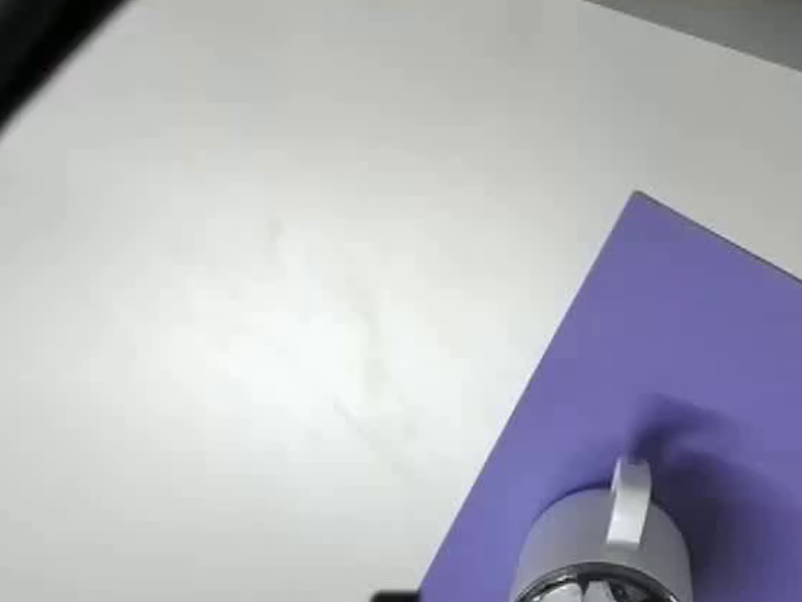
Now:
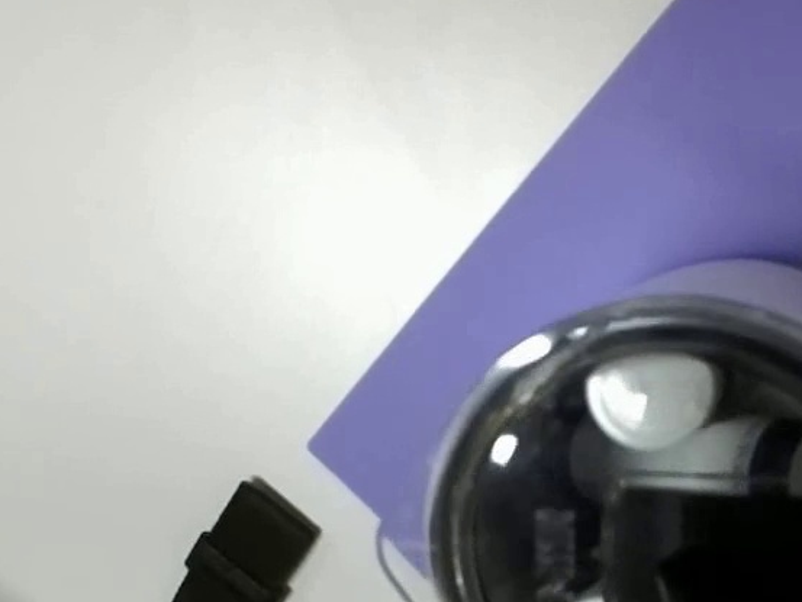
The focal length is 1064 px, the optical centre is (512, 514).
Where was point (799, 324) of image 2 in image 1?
[609, 567]
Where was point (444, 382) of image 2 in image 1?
[457, 584]
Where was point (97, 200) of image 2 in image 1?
[254, 543]
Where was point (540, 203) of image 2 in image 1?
[481, 495]
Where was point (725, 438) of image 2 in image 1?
out of view
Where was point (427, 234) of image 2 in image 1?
[430, 520]
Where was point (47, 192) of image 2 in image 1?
[225, 545]
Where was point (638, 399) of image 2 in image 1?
out of view
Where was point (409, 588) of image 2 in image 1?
out of view
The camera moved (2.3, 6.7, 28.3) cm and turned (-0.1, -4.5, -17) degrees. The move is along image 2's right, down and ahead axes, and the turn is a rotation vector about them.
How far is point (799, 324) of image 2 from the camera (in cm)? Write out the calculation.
Match in image 1: (609, 567)
Lens distortion: small
With the camera's turn undone = (609, 567) rotated by (0.1, 4.5, 17) degrees = (673, 604)
Disparity in y = 604 - 324 = 280 px
Pixels from centre = 604 - 514 = 90 px
Depth = (focal length * move down - pixels from centre * move ahead) / disparity = (1064 * 6.7 - 90 * 28.3) / 280 = (7128.8 - 2547) / 280 = 4581.8 / 280 = 16.4 cm
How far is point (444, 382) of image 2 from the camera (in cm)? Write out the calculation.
Match in image 1: (457, 584)
Lens distortion: small
With the camera's turn undone = (457, 584) rotated by (0.1, 4.5, 17) degrees = (522, 575)
Disparity in y = 575 - 382 = 193 px
Pixels from centre = 575 - 514 = 61 px
Depth = (focal length * move down - pixels from centre * move ahead) / disparity = (1064 * 6.7 - 61 * 28.3) / 193 = (7128.8 - 1726.3) / 193 = 5402.5 / 193 = 28.0 cm
